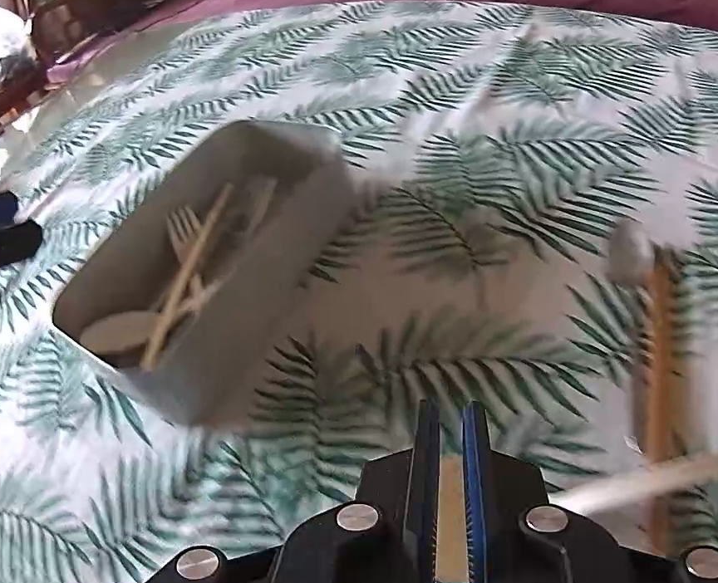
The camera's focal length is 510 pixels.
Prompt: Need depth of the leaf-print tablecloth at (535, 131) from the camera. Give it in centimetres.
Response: Approx. 37.7 cm.

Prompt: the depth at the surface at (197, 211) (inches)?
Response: Approx. 14.7 in.

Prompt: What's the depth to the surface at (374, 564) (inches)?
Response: Approx. 2.9 in.

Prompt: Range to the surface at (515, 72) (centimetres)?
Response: Approx. 45.0 cm.

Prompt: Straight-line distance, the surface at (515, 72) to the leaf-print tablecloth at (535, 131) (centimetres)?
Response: Approx. 11.3 cm.

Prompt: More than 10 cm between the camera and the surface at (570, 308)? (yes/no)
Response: Yes.

